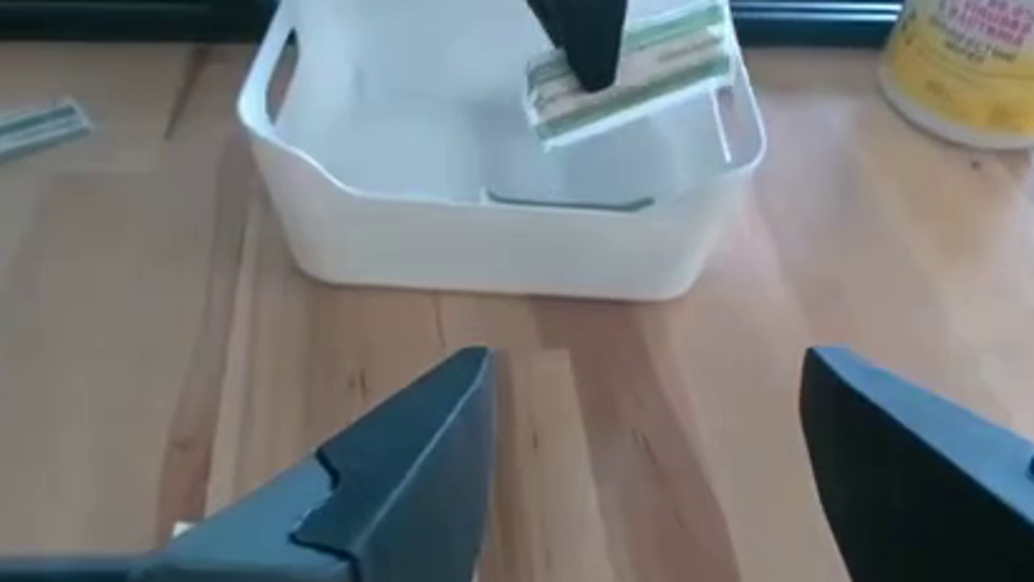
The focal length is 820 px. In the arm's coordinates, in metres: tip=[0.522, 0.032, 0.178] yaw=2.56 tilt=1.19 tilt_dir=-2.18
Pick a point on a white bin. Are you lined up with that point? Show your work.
White bin: at (424, 81)
Going straight down, the gripper lands: below the image
Offset right in the image ≈ -0.085 m
Offset up in the image ≈ 0.309 m
Image right, in the arm's axes = (cos(yaw), sin(yaw)) = (cos(2.56), sin(2.56)) = (-0.836, 0.549)
Image up, in the arm's axes = (-sin(yaw), cos(yaw)) = (-0.549, -0.836)
Move = offset right × image right + offset up × image up = -0.085 × (-0.836, 0.549) + 0.309 × (-0.549, -0.836) = (-0.099, -0.305) m
New position = tip + move = (0.522, 0.032) + (-0.099, -0.305) = (0.423, -0.273) m
Distance to move = √((-0.099)² + (-0.305)²) = 0.321 m
Lined up (within 0.02 m)? 0.321 ≥ 0.02, so no
